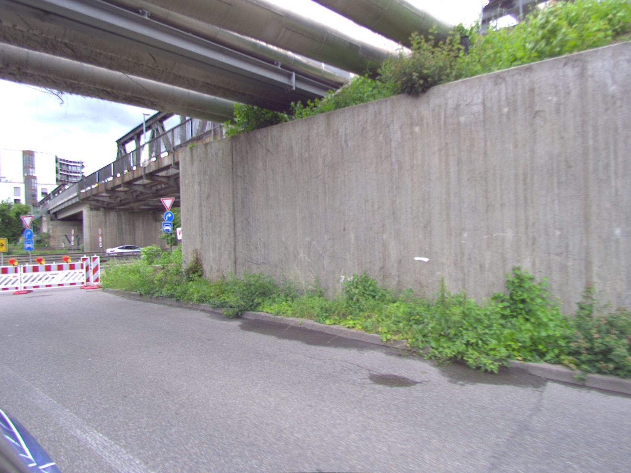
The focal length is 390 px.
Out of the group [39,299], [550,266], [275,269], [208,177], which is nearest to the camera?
[550,266]

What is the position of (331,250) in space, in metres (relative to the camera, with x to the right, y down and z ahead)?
(0.33, 0.28, 7.95)

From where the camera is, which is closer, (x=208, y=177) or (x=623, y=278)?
(x=623, y=278)

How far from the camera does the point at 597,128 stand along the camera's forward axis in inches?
192

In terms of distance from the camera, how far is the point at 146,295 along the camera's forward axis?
35.5 ft

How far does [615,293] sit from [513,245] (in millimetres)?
1313

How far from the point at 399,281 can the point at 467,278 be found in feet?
3.95

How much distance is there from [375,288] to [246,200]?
4.47 m

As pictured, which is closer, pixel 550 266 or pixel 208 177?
pixel 550 266

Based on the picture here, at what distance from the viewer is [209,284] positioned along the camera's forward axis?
10186 mm

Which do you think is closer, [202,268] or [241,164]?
[241,164]

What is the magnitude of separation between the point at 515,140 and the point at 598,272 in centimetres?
205

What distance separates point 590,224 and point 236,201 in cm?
771

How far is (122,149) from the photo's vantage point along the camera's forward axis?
39.0 metres

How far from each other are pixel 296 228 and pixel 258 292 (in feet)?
5.32

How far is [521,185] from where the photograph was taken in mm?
5491

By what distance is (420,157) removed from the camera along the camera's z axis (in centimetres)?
656

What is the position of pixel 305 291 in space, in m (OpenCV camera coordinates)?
(-0.22, 1.17, 8.55)

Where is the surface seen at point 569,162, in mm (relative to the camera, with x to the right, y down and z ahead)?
(3359, -954, 5109)

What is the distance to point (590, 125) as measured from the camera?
4940mm

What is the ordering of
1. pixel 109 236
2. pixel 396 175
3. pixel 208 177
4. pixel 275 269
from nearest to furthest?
pixel 396 175 < pixel 275 269 < pixel 208 177 < pixel 109 236

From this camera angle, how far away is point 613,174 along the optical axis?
480cm

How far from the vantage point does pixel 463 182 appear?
6049 millimetres
